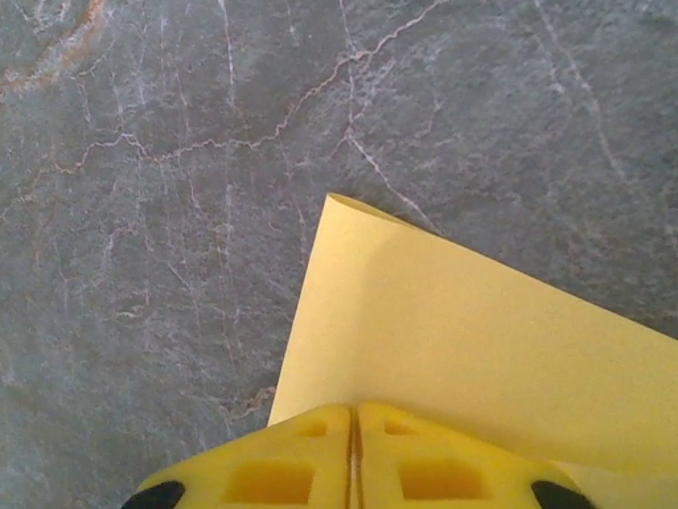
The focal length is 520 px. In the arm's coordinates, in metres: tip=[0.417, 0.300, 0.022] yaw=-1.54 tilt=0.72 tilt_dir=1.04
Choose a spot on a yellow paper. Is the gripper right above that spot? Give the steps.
Yellow paper: pixel (410, 321)
Spot straight below the gripper: (362, 423)
Error right in the picture ~ 0.012 m
Error up in the picture ~ 0.022 m
Picture right, in the arm's axes = (cos(yaw), sin(yaw)) = (cos(-1.54), sin(-1.54)) = (0.031, -1.000)
Picture up, in the arm's axes = (-sin(yaw), cos(yaw)) = (1.000, 0.031)
Move = error right * picture right + error up * picture up = 0.012 * (0.031, -1.000) + 0.022 * (1.000, 0.031) = (0.022, -0.011) m
Goal = tip + move = (0.417, 0.300) + (0.022, -0.011) = (0.439, 0.289) m
Length of the move = sqrt(0.022**2 + (-0.011)**2) = 0.025 m
Lined up (within 0.02 m)? 0.025 >= 0.02, so no
